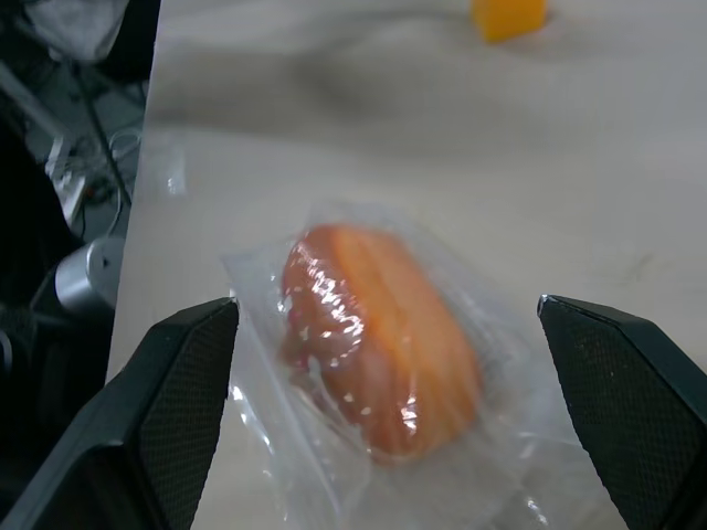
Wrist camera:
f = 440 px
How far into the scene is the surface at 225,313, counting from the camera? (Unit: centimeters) 9.1 centimeters
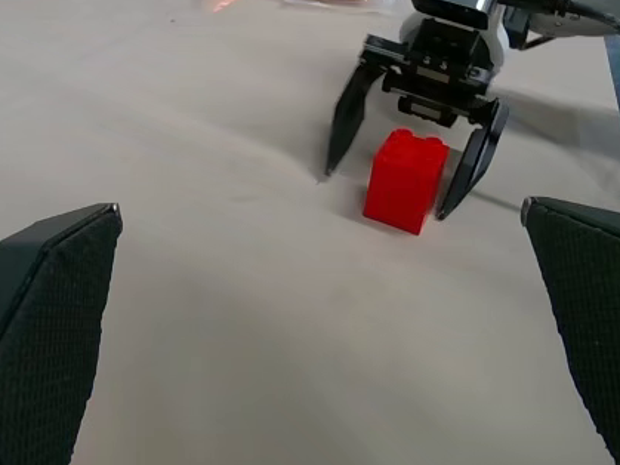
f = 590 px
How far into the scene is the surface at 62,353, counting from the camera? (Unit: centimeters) 7.4 centimeters
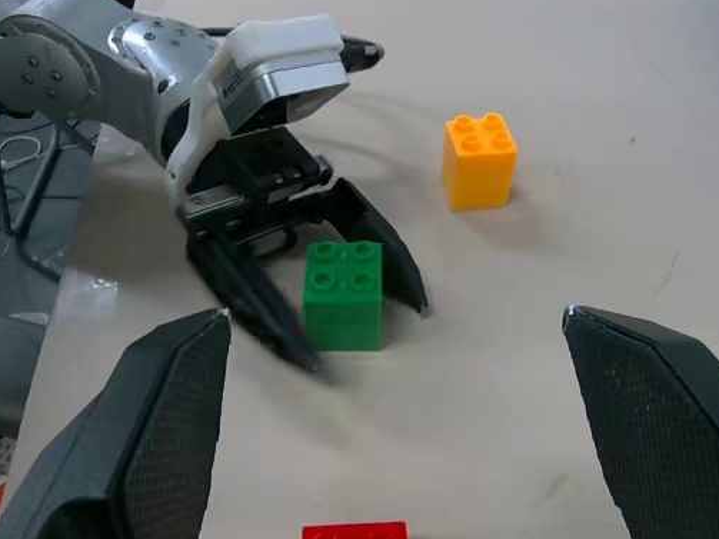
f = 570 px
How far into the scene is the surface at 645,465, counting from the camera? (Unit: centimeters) 7.6 centimeters
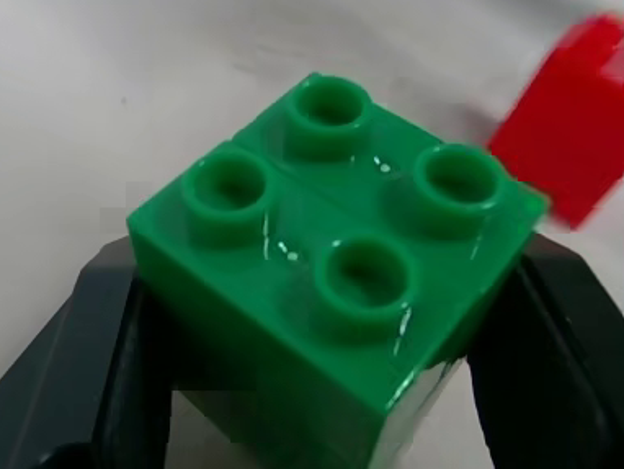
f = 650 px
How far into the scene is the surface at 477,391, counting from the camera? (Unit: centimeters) 9.2 centimeters
